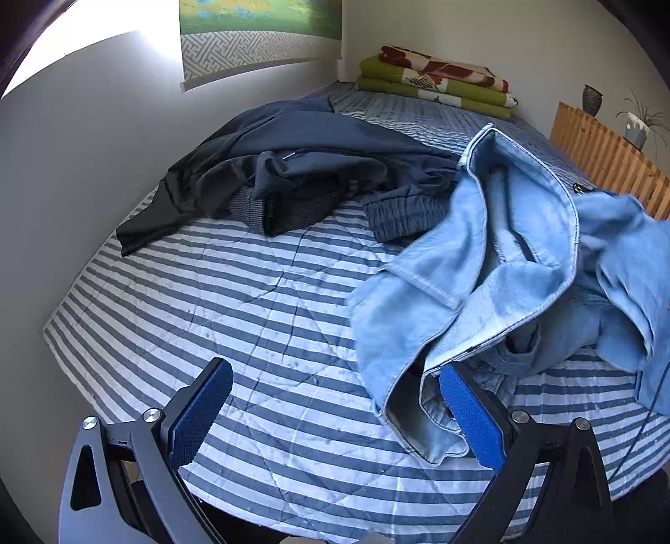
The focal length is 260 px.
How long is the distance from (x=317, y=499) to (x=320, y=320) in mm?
171

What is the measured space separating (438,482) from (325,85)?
1.834 metres

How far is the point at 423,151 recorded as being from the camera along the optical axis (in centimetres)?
26.3

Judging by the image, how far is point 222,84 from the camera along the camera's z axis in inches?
20.99

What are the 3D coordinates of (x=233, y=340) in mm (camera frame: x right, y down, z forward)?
(-102, 57, 244)

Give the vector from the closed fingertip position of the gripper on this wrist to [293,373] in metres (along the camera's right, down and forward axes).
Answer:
(-0.037, 0.046, 0.094)

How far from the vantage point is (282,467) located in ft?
0.561

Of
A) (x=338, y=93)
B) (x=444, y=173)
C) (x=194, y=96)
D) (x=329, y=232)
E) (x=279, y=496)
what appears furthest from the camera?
(x=338, y=93)

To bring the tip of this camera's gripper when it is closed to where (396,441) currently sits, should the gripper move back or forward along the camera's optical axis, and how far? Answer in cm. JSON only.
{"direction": "forward", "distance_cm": 5.3}

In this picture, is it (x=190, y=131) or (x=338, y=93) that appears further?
(x=338, y=93)

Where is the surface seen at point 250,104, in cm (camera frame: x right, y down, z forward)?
(-29.2, -62.5, 70.6)

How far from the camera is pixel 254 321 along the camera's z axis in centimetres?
25.7

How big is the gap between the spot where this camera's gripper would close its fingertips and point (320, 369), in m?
0.106

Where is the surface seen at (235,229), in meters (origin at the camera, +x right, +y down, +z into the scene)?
(-0.142, -0.079, 0.344)

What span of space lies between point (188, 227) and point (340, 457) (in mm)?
380

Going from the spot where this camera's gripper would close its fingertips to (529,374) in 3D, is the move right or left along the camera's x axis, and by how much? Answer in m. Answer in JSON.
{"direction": "right", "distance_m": 0.198}

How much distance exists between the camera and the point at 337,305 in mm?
266

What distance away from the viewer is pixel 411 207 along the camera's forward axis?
27.7 cm

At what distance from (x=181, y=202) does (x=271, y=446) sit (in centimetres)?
38.7

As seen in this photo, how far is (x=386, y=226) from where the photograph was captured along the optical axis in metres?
0.287

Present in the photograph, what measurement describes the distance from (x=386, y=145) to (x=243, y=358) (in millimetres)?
280

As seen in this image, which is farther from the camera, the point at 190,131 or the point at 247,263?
the point at 190,131

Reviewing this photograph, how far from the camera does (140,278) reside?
296 millimetres

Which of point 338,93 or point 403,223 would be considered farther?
point 338,93

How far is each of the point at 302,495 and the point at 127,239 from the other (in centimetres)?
44.5

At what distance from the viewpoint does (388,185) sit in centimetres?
29.3

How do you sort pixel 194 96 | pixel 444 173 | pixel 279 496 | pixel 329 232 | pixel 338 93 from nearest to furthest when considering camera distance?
pixel 279 496
pixel 444 173
pixel 329 232
pixel 194 96
pixel 338 93
